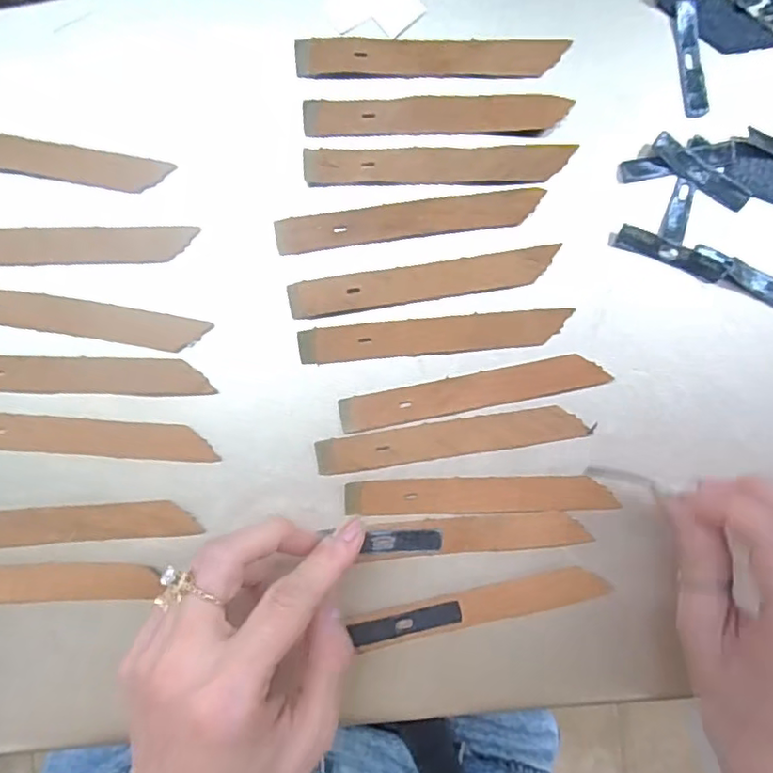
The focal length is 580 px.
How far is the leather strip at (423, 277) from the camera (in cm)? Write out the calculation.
Endpoints: (288, 301), (553, 260)
Real span: about 12.4 cm
Apparent span = sqrt((553 - 288)^2 + (301 - 260)^2) = 268 px
Depth = focal length * real span / apparent span = 580 * 12.4 / 268 = 26.8 cm
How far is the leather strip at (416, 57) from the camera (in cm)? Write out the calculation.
Endpoints: (295, 57), (560, 57)
Real span: about 12.3 cm
Apparent span = 560 - 295 = 265 px
Depth = focal length * real span / apparent span = 580 * 12.3 / 265 = 26.9 cm
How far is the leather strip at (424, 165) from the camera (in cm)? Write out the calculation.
Endpoints: (304, 169), (566, 164)
Real span: about 12.2 cm
Apparent span = sqrt((566 - 304)^2 + (169 - 164)^2) = 262 px
Depth = focal length * real span / apparent span = 580 * 12.2 / 262 = 27.0 cm
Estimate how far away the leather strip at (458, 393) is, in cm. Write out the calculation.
Endpoints: (340, 418), (600, 366)
Real span: about 12.4 cm
Apparent span = sqrt((600 - 340)^2 + (418 - 366)^2) = 265 px
Depth = focal length * real span / apparent span = 580 * 12.4 / 265 = 27.1 cm
